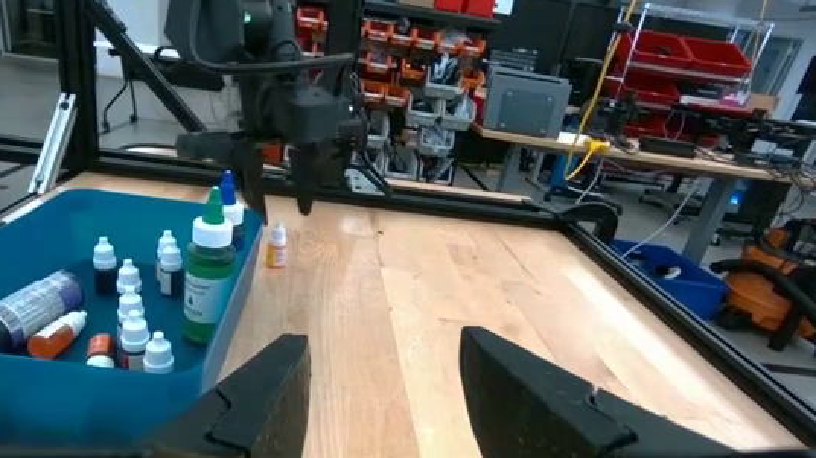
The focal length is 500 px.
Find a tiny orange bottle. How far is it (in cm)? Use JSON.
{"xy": [51, 341], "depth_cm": 31.9}
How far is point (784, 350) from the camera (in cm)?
226.3
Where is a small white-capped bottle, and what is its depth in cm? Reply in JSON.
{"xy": [159, 358], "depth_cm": 28.6}
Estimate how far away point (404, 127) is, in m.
2.327
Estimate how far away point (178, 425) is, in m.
0.063
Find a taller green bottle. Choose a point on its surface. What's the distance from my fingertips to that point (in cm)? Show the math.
Where the fingertips would meet: at (387, 345), depth ≈ 10.9 cm
Taller green bottle: at (209, 268), depth ≈ 34.8 cm
Forward = object depth − fingertip depth = 34.8 − 10.9 = 23.9 cm
Right of the fingertips ≈ -10.3 cm
Down from the fingertips ≈ -1.4 cm
Straight-line distance = √(forward² + right² + down²) = √(23.9² + (-10.3)² + (-1.4)²) = 26.1 cm
